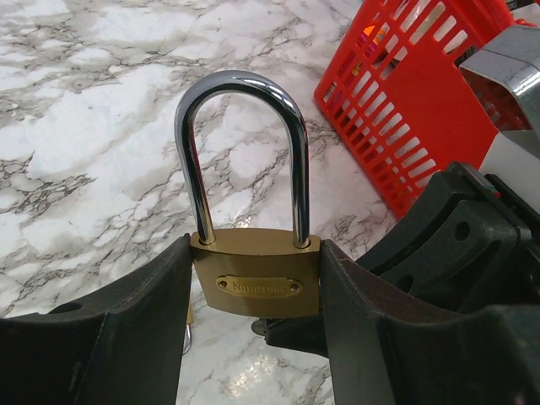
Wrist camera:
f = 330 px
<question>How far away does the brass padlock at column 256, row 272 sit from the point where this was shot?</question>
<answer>5.4in or so.</answer>
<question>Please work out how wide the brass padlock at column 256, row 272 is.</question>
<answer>Somewhere near 1.8in.</answer>
